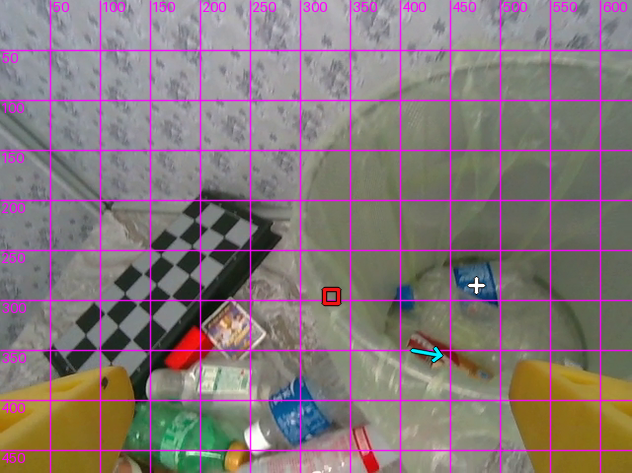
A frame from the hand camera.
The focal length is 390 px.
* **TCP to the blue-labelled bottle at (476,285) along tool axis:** 0.30 meters.
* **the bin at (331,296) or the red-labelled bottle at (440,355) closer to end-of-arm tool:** The bin.
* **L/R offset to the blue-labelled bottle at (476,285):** 0.18 meters to the right.
